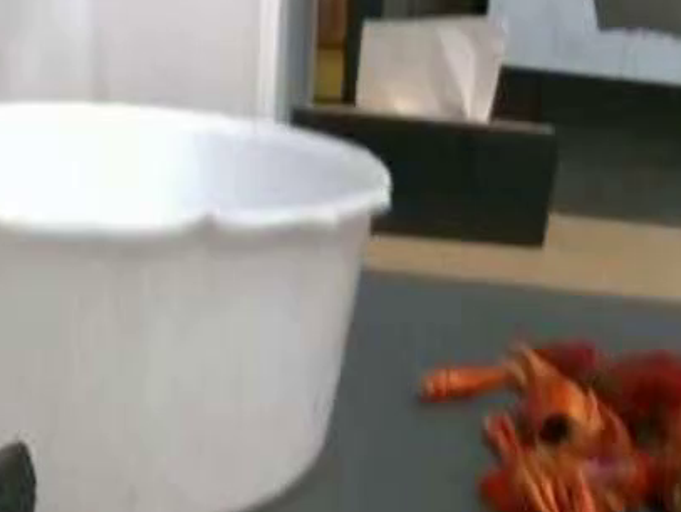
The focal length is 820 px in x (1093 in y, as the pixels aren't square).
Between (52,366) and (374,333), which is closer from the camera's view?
(52,366)

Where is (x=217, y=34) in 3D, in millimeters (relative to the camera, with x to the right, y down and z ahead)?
(-126, -165, 837)

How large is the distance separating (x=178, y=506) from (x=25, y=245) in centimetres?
8.9

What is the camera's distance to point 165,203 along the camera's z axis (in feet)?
1.458

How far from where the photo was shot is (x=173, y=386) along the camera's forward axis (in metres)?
0.278

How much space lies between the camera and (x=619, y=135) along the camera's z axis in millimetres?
2771

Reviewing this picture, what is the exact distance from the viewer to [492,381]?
0.434m

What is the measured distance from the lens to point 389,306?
1.736ft

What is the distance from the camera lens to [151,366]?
27.2 cm

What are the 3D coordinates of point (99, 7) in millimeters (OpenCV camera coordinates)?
(-254, -194, 865)

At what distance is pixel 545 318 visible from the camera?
535 mm

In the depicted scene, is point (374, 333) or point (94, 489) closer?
point (94, 489)

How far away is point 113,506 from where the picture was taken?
28.3cm

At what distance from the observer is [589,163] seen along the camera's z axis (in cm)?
279.3

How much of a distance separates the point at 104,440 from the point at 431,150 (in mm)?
473

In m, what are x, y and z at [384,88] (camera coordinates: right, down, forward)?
(0.036, -0.105, 0.713)

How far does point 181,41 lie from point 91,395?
605 mm

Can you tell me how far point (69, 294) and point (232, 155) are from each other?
0.187 meters

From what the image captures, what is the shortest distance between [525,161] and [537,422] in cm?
38.0

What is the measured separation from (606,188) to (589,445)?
103.02 inches
